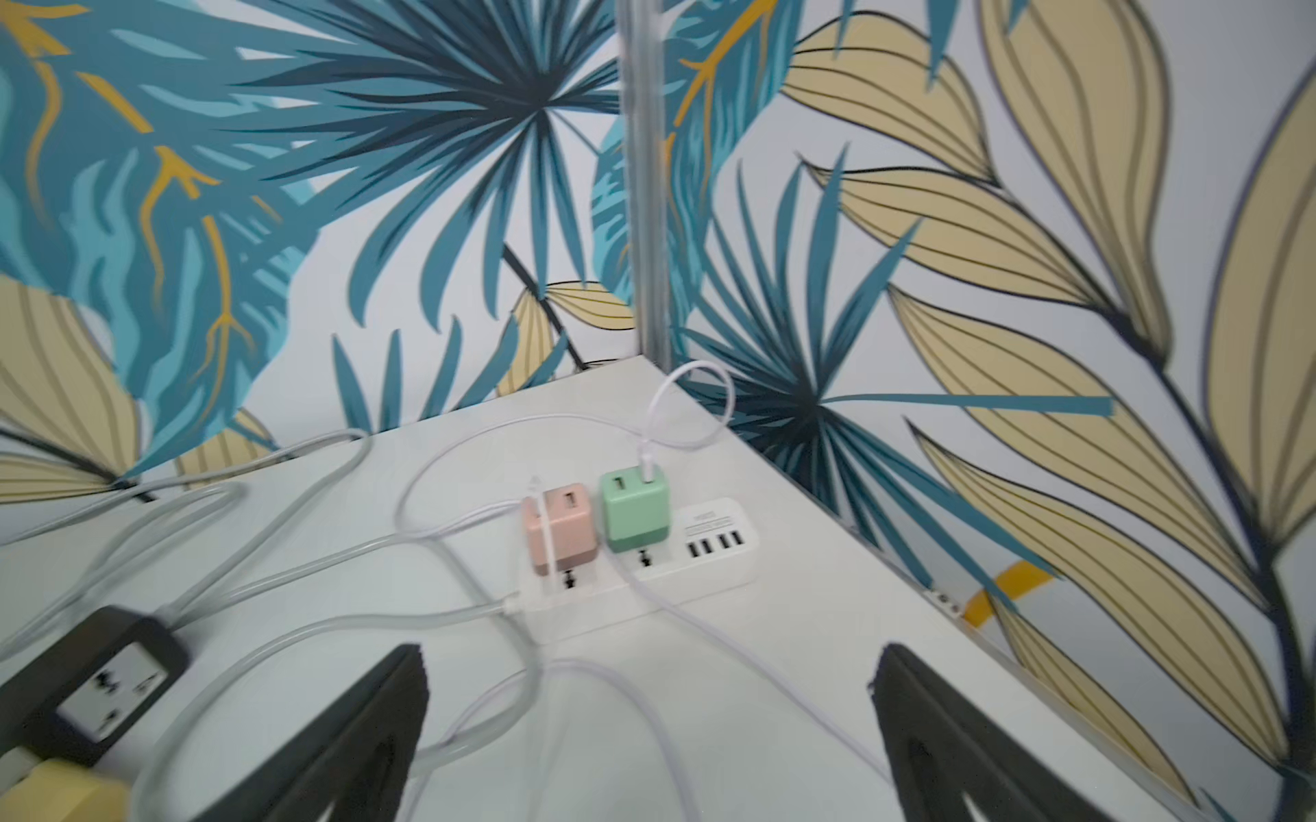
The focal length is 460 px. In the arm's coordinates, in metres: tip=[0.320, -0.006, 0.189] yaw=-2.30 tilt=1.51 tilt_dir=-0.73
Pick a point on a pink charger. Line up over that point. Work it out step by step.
Pink charger: at (564, 501)
Where the gripper would land: below the image
Offset right in the image ≈ -0.058 m
Offset up in the image ≈ 0.155 m
Image right, in the arm's axes = (cos(yaw), sin(yaw)) = (cos(-2.30), sin(-2.30)) = (-0.666, -0.746)
Image up, in the arm's axes = (-sin(yaw), cos(yaw)) = (0.746, -0.666)
Move = offset right · image right + offset up · image up = -0.058 · (-0.666, -0.746) + 0.155 · (0.746, -0.666) = (0.154, -0.060) m
Goal = tip + move = (0.320, -0.006) + (0.154, -0.060) = (0.474, -0.066) m
Length of the move = √(0.154² + (-0.060)²) = 0.165 m
Lined up before the move (within 0.02 m)? 0.165 ≥ 0.02, so no
